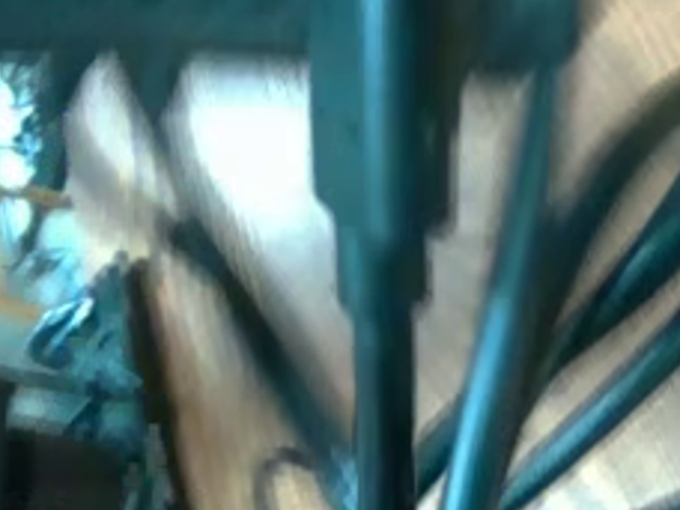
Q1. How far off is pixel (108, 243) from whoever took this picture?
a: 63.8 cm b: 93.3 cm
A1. a

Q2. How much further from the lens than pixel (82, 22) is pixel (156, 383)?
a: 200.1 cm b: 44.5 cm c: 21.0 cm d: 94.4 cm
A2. b

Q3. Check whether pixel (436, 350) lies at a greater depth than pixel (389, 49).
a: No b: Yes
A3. b

